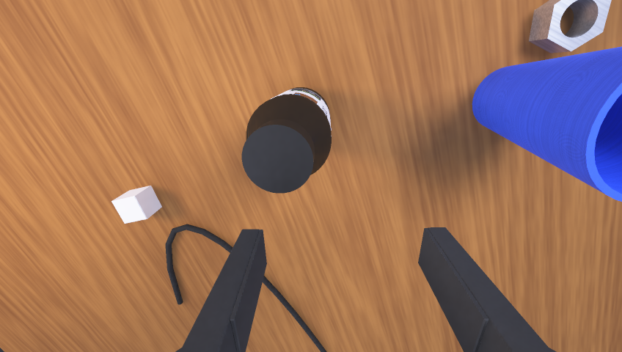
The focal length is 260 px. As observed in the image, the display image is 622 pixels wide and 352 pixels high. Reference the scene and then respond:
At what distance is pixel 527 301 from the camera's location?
0.266 meters

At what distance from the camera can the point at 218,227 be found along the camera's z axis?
254 millimetres

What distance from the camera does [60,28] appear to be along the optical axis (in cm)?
19.5

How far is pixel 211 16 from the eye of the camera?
18.6 cm

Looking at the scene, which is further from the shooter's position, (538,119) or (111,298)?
(111,298)

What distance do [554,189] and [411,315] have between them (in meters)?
0.181

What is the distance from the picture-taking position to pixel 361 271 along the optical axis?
0.264 m

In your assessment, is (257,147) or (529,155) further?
(529,155)

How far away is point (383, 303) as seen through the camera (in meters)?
0.278

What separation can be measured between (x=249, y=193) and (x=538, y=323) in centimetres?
33.1

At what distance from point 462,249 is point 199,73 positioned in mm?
206

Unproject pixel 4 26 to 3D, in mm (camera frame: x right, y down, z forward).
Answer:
(-231, -112, 197)

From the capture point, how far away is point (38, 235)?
27.0 cm

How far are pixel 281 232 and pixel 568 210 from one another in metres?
0.254

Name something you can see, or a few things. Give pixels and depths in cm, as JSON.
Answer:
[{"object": "cup", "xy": [562, 114], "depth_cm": 11.3}, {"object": "cube", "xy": [137, 204], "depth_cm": 22.2}, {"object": "nut", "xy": [580, 27], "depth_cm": 16.9}, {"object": "bottle", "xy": [286, 141], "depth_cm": 10.5}]

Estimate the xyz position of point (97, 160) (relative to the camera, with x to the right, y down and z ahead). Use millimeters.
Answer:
(-192, -14, 234)

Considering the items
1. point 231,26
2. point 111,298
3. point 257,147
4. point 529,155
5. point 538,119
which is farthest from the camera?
point 111,298

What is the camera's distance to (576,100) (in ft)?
0.354
